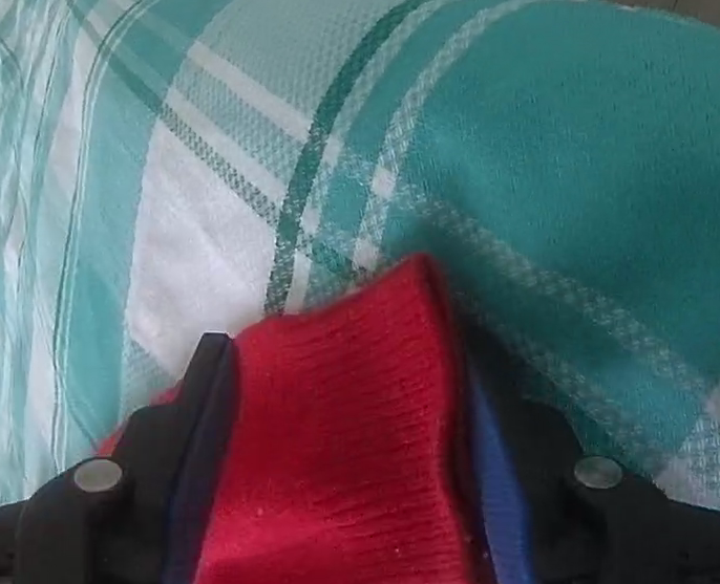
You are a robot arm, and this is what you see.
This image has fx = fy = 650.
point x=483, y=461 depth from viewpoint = 100 millimeters.
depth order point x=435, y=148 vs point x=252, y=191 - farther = Point x=252, y=191.
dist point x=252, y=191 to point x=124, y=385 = 123 millimeters.
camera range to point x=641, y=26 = 96 millimeters.
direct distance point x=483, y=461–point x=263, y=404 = 57 millimeters.
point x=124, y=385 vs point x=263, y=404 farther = Point x=124, y=385.
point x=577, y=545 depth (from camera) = 74 millimeters.
